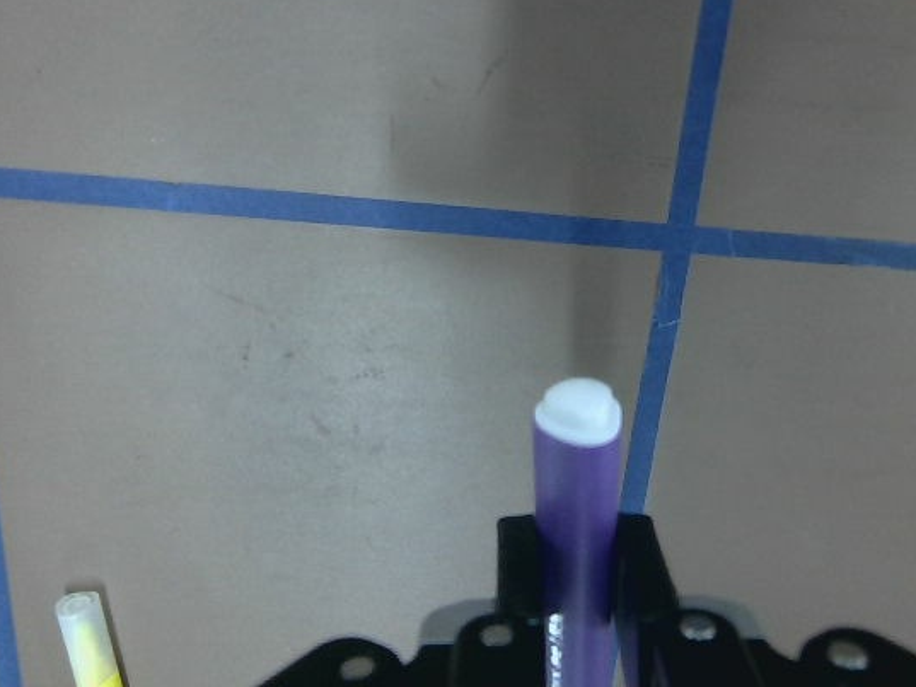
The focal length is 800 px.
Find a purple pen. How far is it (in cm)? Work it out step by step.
Pixel: (579, 415)
Edge pixels: (539, 532), (613, 532)
Size in pixels = 613 - 539 = 74 px
True size: about 1.3 cm
Depth = focal length * true size / size in pixels = 800 * 1.3 / 74 = 14.1 cm
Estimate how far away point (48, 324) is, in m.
0.276
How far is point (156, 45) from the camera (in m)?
0.245
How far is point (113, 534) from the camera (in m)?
0.310
